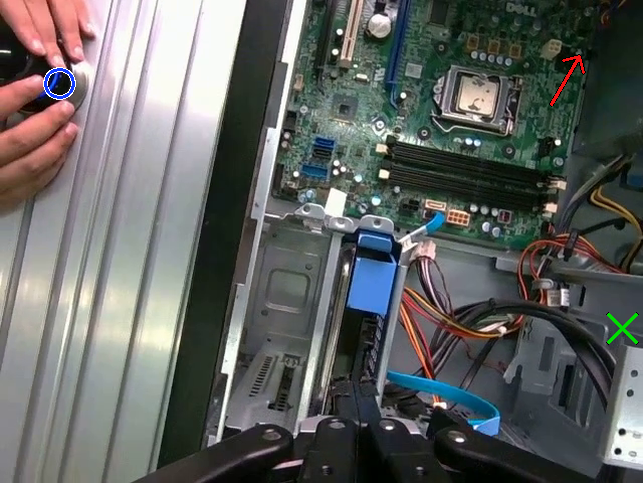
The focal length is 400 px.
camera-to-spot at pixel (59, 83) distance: 33.2 centimeters
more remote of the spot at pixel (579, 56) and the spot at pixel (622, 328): the spot at pixel (579, 56)
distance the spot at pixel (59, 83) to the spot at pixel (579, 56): 44.1 centimeters
